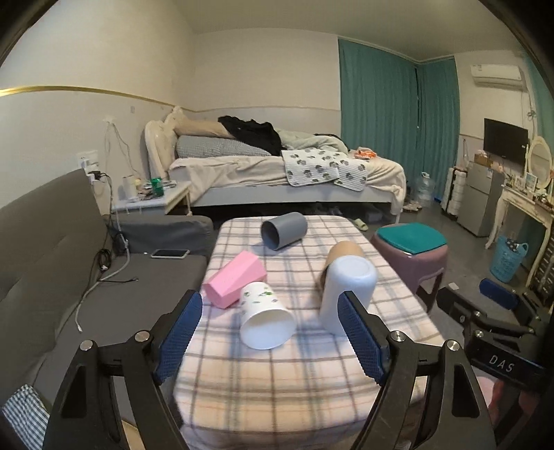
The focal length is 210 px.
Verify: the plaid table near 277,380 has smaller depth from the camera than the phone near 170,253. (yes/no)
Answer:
yes
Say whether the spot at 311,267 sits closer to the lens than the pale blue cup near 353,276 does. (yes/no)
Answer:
no
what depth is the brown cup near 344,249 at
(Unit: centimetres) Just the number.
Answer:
35.3
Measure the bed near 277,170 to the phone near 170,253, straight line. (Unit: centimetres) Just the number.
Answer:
101.1
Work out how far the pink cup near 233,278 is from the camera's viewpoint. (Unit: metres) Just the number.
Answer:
0.325
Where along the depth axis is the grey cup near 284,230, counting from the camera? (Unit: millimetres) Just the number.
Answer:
476
